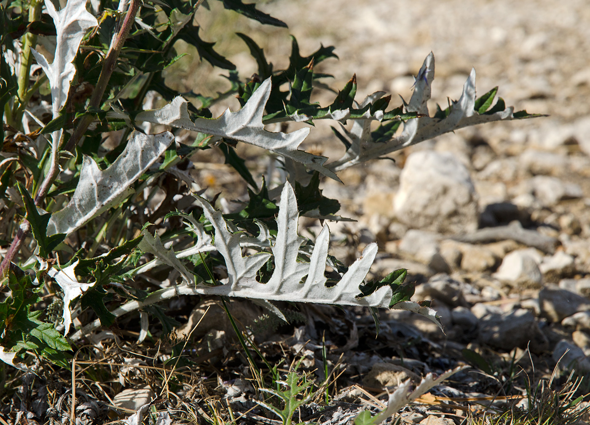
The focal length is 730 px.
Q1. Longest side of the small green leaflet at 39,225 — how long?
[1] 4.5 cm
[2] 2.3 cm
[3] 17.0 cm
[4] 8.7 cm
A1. [1]

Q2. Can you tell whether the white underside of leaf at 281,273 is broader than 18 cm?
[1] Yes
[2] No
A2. [2]

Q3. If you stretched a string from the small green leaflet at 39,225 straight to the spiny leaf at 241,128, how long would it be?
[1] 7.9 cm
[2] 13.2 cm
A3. [2]

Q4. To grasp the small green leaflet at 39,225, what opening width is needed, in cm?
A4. 1.4 cm

